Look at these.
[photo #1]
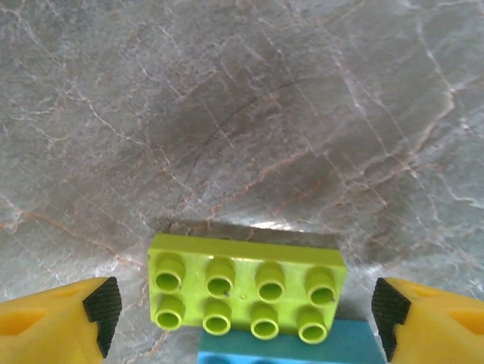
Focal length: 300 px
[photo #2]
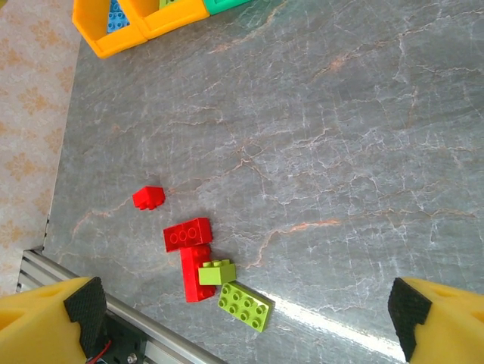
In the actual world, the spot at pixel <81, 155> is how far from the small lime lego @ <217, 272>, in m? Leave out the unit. 0.391
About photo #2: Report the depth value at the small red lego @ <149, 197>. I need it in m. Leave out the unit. 0.406
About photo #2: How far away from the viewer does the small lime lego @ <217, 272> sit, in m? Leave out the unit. 0.333
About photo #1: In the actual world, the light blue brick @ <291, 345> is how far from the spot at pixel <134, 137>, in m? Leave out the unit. 0.086
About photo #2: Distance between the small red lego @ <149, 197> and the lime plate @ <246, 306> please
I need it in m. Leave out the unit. 0.192
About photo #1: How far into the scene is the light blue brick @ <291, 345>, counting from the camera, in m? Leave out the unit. 0.101
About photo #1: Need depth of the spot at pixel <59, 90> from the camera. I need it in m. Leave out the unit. 0.084
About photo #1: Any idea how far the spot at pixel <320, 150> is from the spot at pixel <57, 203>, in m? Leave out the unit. 0.087
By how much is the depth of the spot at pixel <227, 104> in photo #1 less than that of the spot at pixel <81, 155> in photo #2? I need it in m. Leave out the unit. 0.476
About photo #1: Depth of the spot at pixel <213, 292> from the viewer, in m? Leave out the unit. 0.093
